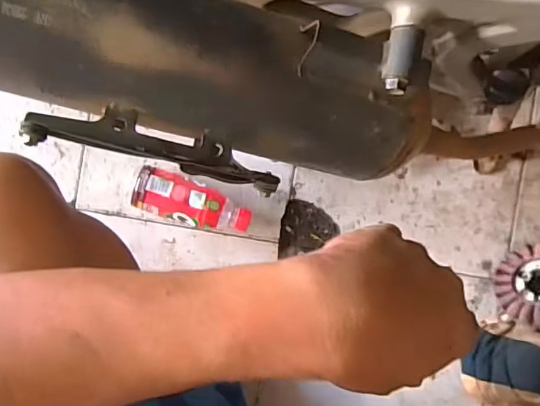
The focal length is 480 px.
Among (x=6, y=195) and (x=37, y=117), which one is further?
(x=37, y=117)

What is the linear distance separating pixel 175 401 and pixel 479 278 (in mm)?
526

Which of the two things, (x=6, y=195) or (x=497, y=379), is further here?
(x=497, y=379)

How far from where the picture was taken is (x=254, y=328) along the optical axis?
203 mm

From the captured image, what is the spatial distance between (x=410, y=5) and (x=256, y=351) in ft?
0.870

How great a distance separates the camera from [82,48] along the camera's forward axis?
0.300m

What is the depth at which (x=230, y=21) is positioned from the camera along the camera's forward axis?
33.7 centimetres

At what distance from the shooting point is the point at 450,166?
27.58 inches

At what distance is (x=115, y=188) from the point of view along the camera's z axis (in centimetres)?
65.3

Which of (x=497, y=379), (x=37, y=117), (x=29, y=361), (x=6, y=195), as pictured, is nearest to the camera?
(x=29, y=361)

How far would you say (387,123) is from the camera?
38.4 centimetres

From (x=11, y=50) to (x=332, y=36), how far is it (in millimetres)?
217

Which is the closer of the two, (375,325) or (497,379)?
(375,325)

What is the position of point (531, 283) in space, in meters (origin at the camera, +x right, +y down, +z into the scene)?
(0.318, 0.101, 0.659)

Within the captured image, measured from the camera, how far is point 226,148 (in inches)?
14.26

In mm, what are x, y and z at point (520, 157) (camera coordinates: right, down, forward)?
(331, -62, 713)

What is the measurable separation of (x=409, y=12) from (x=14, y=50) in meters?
0.270

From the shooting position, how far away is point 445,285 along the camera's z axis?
0.268m

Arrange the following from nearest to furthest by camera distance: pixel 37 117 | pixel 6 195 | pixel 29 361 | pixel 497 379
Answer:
1. pixel 29 361
2. pixel 6 195
3. pixel 37 117
4. pixel 497 379

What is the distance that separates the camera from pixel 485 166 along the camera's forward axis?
707mm

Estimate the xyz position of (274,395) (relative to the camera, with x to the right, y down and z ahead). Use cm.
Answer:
(0.3, 26.9, 67.8)

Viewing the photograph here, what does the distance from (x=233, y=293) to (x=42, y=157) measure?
0.536 metres

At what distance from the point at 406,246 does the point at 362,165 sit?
14.1 centimetres
